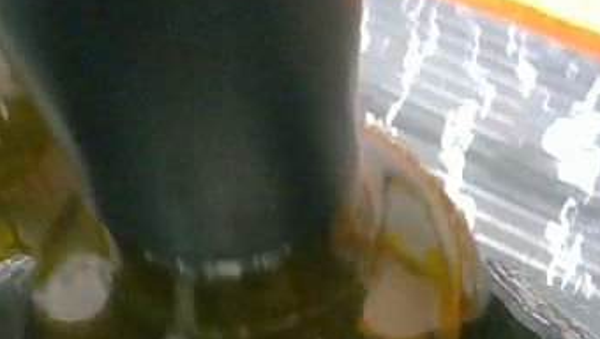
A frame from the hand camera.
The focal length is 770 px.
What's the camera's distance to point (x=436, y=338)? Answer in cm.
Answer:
11.5
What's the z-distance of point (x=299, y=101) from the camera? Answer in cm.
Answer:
7.5
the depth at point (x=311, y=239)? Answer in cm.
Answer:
9.7
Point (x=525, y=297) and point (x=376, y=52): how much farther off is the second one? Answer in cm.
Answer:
26.0
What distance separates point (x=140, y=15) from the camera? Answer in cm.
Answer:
6.0
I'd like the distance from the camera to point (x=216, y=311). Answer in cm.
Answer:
10.1
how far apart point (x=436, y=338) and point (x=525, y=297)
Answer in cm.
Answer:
1.6
